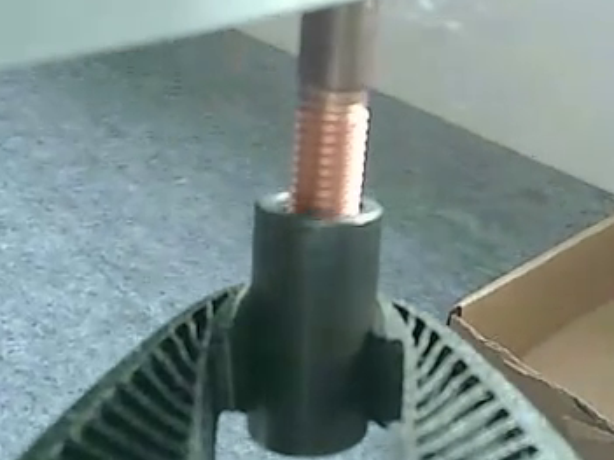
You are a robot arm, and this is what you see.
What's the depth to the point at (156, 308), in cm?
36.8cm.
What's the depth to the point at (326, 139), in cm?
10.4cm.
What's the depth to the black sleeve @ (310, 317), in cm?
11.0cm.
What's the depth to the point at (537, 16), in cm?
50.8cm.
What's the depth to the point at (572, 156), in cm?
52.1cm.
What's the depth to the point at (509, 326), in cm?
33.1cm.
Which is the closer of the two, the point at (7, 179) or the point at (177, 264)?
The point at (177, 264).
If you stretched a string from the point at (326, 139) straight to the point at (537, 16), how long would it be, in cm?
45.1cm.
